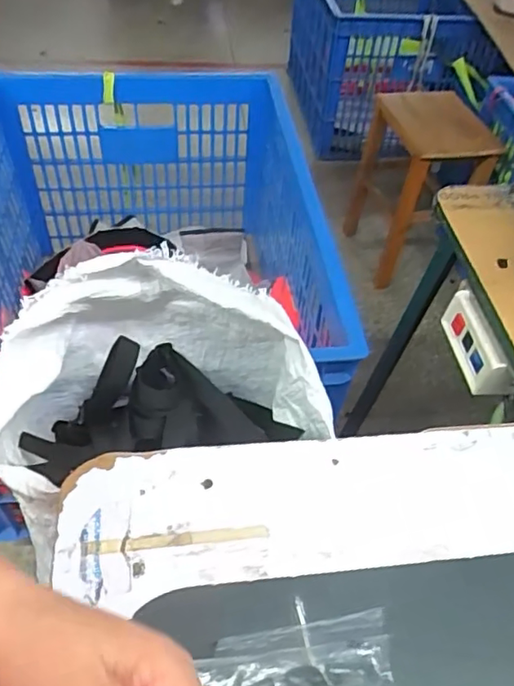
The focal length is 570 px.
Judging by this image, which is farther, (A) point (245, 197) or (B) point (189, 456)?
(A) point (245, 197)

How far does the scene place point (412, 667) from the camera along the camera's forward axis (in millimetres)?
374

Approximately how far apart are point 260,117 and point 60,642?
1241 millimetres

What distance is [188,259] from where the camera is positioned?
605 millimetres

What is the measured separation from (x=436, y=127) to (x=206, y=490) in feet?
4.43

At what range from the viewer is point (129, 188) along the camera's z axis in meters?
1.36

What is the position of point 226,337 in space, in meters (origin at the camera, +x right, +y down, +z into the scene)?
(-0.036, -0.006, 0.678)

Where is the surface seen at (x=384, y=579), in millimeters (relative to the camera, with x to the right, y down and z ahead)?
(91, 168, 406)

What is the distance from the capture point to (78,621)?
0.21 m

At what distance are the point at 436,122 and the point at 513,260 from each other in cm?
100.0

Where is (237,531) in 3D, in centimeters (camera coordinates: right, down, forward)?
(-1.5, 13.8, 41.9)

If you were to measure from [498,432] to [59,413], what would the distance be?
0.52 meters

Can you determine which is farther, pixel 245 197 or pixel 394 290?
pixel 394 290

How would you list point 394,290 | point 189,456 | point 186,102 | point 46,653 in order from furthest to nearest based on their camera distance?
point 394,290
point 186,102
point 189,456
point 46,653

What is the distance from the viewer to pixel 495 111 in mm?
1525

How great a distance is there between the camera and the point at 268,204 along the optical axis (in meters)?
1.27

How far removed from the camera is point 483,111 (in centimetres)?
154.3

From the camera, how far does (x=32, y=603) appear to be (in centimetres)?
21.4

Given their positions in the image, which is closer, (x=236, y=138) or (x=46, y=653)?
(x=46, y=653)

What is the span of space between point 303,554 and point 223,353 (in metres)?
0.34

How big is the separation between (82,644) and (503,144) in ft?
5.09

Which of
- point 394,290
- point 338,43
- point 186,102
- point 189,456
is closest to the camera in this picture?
point 189,456

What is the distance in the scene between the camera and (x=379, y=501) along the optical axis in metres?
0.44
